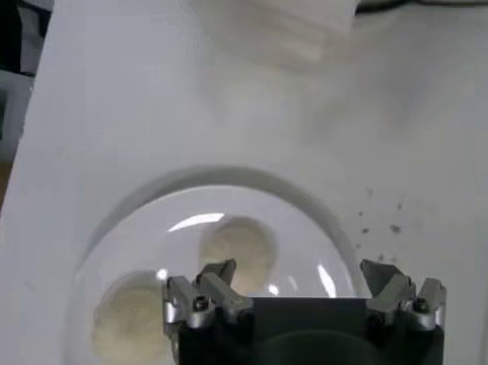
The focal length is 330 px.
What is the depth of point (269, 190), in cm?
40.2
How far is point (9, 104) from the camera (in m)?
0.804
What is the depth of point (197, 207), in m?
0.368
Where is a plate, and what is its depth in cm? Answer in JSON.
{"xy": [282, 225], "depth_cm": 38.4}
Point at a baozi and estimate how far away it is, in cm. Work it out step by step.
Pixel: (236, 246)
Edges: (213, 233), (268, 273)
Size in pixels = √((268 − 213)² + (273 − 233)²) = 68 px
Actual size ≈ 8.0 cm
Depth = focal length × actual size / size in pixels = 330 × 8.0 / 68 = 38.8 cm
